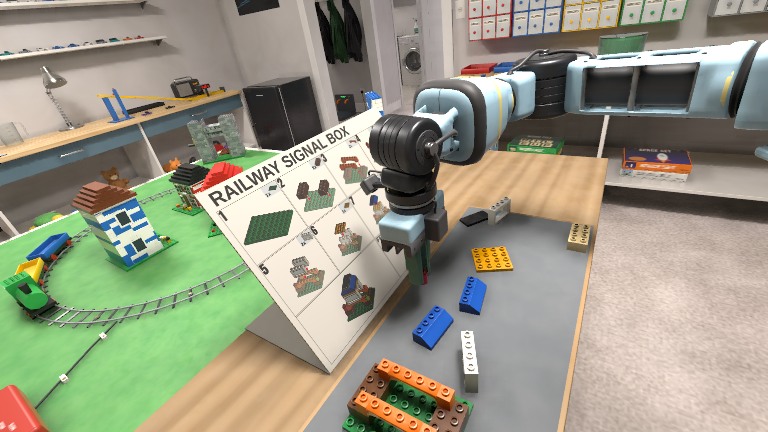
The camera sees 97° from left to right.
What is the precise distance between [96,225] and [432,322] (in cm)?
93.1

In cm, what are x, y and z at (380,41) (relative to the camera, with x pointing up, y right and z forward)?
(229.8, -4.6, 446.2)

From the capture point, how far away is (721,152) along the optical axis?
6.786 feet

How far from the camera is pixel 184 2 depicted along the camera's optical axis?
3.333m

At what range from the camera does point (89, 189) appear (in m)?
0.885

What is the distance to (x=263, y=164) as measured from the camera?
50.1cm

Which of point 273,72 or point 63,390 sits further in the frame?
point 273,72

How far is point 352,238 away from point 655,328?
1.432 meters

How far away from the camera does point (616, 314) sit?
4.687 ft

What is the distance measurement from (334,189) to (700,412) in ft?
4.483

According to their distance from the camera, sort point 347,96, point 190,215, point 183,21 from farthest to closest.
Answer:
point 347,96
point 183,21
point 190,215

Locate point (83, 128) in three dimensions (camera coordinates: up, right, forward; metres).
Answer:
(0.682, -2.342, 2.640)

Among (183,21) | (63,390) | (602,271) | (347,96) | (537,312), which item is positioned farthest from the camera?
(347,96)

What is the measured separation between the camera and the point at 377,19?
14.210 feet

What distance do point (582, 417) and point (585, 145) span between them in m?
1.946

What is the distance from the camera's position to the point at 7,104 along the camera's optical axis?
2471 millimetres

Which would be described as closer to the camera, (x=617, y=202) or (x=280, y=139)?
(x=617, y=202)

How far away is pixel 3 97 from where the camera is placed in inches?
96.41

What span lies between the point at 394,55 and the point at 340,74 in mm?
874

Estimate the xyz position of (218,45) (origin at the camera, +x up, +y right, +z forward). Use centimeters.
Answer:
(185.3, -179.9, 368.2)

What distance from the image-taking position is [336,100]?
5172 mm

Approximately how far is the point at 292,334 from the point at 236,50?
13.623 ft

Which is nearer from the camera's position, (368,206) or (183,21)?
(368,206)
